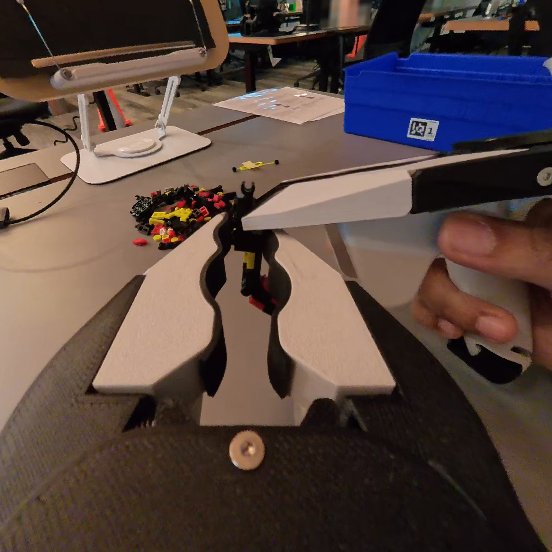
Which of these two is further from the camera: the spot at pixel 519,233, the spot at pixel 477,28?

the spot at pixel 477,28

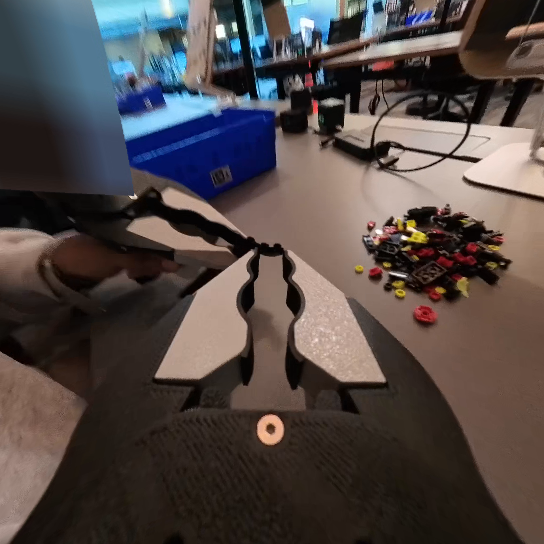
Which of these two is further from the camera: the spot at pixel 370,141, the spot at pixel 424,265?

the spot at pixel 370,141

